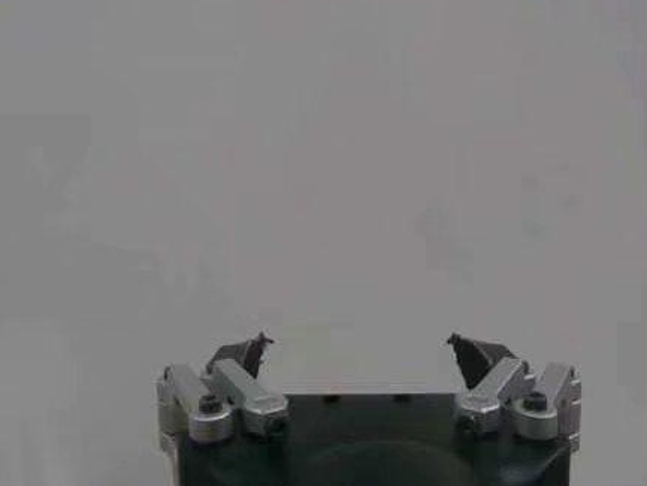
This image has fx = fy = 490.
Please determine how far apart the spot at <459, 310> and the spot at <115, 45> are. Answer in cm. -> 50.0 cm
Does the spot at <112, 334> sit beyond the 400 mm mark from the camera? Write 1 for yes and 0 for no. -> 1
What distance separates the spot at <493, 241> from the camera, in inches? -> 22.1 in
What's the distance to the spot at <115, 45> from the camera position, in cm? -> 56.9 cm
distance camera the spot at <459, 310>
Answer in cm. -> 55.5 cm
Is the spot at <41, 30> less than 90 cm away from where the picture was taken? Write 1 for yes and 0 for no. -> 1
